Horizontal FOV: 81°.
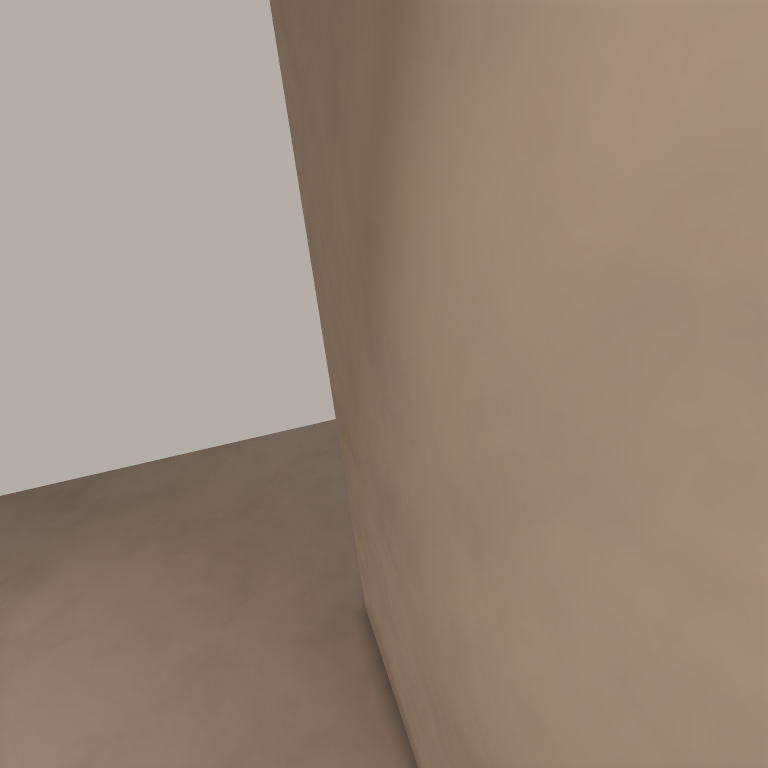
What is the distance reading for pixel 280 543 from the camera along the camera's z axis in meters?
1.306

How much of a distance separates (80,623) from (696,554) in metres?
1.410

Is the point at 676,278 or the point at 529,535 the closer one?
the point at 676,278

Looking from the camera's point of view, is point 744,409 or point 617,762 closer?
point 744,409

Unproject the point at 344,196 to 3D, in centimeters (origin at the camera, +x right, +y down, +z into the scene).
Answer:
(-3.8, -18.2, 43.4)

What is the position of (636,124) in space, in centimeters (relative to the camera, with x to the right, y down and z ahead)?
(6.6, -6.8, 11.7)

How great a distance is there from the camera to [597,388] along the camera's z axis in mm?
151

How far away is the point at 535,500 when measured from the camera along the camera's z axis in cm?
20.6

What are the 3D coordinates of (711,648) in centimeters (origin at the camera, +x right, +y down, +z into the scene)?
(9.4, 7.6, 12.9)

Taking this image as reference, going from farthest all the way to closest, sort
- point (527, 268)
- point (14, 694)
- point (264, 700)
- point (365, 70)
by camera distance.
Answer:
point (14, 694) → point (264, 700) → point (365, 70) → point (527, 268)

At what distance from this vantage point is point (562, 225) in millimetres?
151

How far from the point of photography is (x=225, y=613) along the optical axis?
1.101 metres

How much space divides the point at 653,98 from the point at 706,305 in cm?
5.3

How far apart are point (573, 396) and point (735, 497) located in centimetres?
6.0

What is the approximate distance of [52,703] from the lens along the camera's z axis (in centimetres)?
93.7

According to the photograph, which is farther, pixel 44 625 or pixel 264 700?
pixel 44 625

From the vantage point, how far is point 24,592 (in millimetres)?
1228

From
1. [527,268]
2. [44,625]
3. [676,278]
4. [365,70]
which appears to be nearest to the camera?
[676,278]

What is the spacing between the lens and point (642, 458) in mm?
139

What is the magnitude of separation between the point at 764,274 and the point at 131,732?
1.188 meters

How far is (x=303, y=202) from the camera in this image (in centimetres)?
69.3

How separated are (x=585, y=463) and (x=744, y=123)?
111 mm

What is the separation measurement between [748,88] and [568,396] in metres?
0.100
